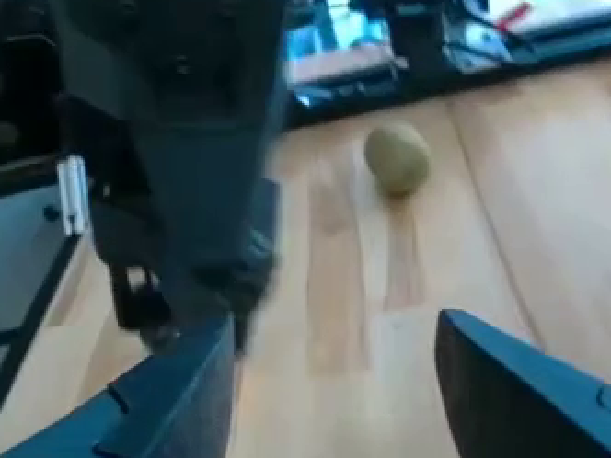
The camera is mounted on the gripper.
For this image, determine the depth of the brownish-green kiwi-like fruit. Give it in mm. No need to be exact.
Roughly 488 mm.
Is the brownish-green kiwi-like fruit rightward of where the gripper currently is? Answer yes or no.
Yes.
